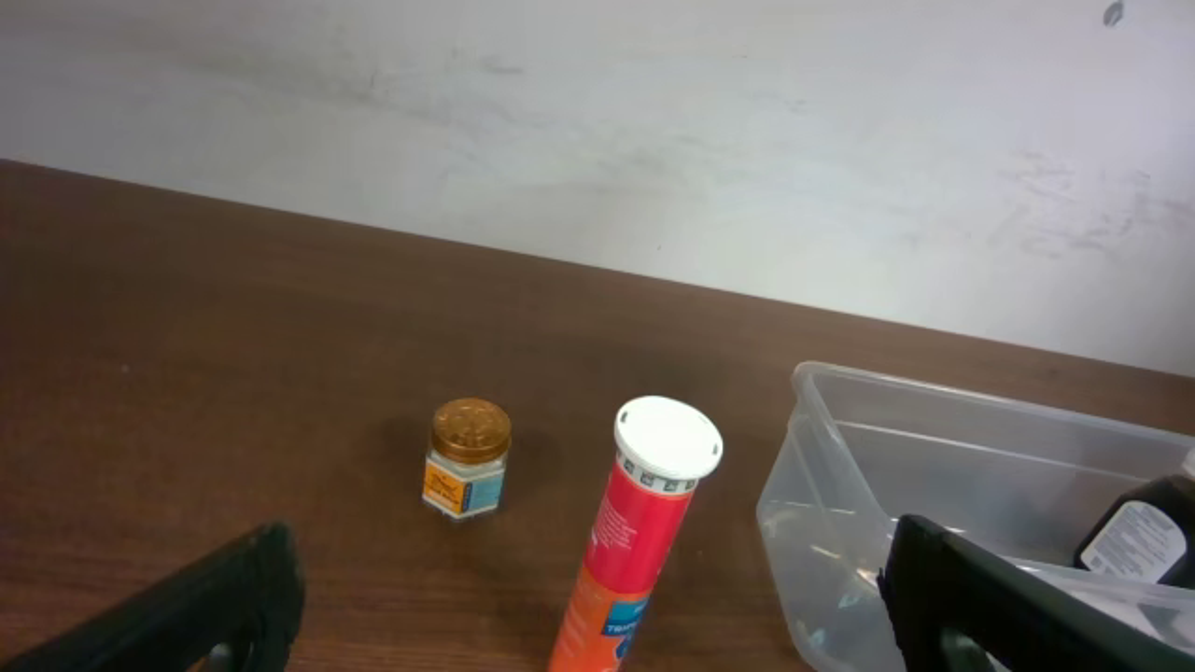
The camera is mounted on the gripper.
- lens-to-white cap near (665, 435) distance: 18.3cm
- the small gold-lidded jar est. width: 3.9cm
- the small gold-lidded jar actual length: 6.1cm
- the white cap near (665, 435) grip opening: 3.2cm
